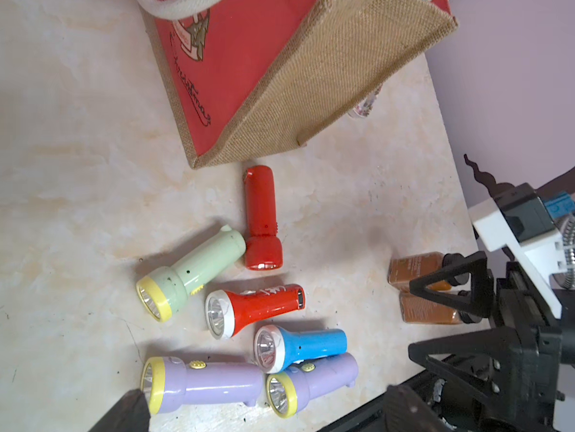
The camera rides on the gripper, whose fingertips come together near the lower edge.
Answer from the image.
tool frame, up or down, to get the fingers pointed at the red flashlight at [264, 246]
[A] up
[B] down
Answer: [B] down
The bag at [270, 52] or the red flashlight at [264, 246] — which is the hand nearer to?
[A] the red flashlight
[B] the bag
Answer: [B] the bag
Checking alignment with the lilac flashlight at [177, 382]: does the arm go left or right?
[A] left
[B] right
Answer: [A] left
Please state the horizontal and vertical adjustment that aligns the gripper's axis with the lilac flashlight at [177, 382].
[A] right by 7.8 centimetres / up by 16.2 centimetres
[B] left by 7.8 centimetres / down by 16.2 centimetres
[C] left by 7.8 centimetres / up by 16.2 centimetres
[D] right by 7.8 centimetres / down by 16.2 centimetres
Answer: [B] left by 7.8 centimetres / down by 16.2 centimetres
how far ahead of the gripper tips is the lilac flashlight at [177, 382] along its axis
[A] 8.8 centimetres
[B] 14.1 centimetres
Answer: [B] 14.1 centimetres
